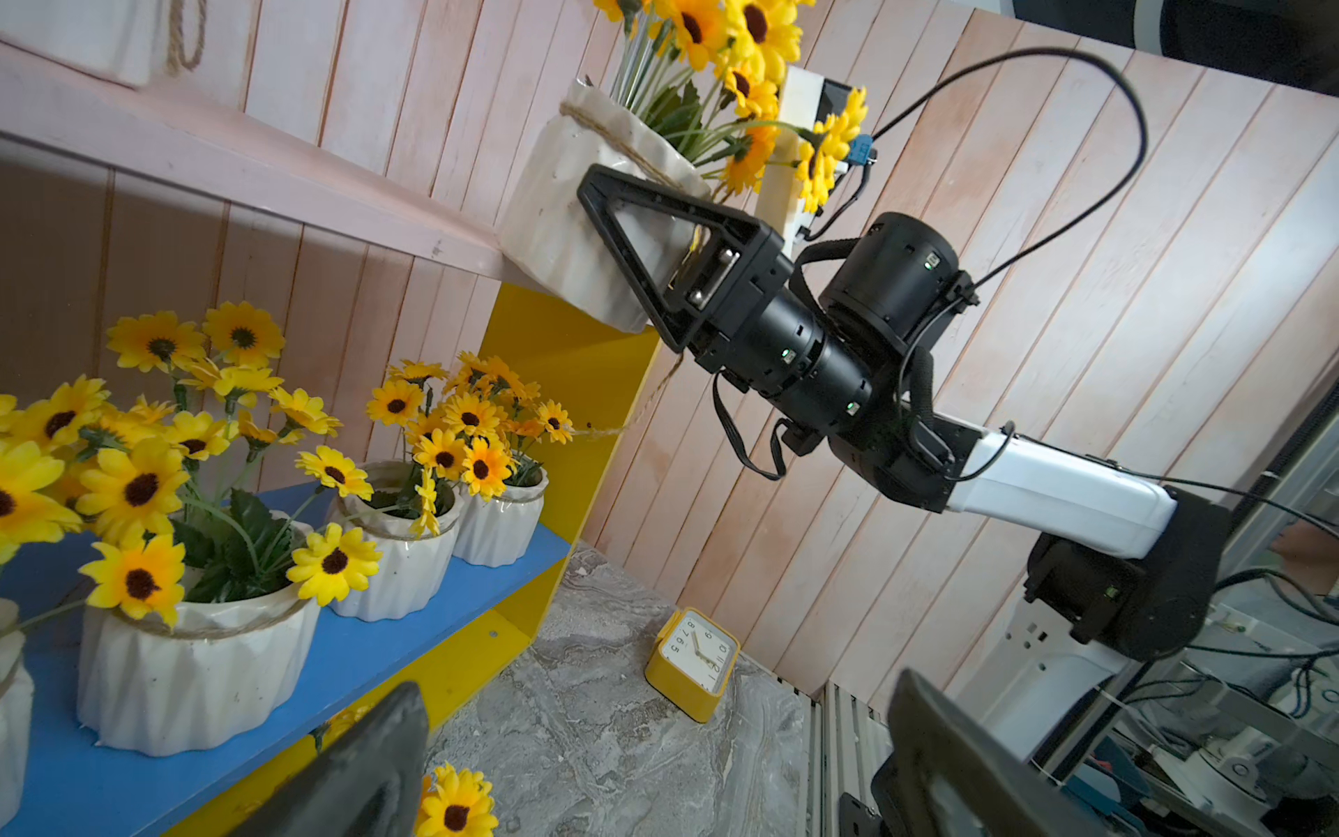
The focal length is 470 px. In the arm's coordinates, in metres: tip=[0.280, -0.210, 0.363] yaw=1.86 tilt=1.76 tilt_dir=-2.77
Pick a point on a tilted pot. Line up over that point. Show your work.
Tilted pot: at (551, 240)
Going straight down, the gripper lands: below the image
Gap right in the image ≈ -0.078 m
Gap up in the image ≈ 0.140 m
Image right, in the arm's axes = (cos(yaw), sin(yaw)) = (cos(1.86), sin(1.86)) = (-0.285, 0.958)
Image up, in the arm's axes = (-sin(yaw), cos(yaw)) = (-0.958, -0.285)
Move = gap right × image right + gap up × image up = -0.078 × (-0.285, 0.958) + 0.140 × (-0.958, -0.285) = (-0.112, -0.115) m
Target = tip + move = (0.280, -0.210) + (-0.112, -0.115) = (0.168, -0.325) m
Distance to move = √((-0.112)² + (-0.115)²) = 0.161 m
Lined up before the move (within 0.02 m)? 0.161 ≥ 0.02, so no
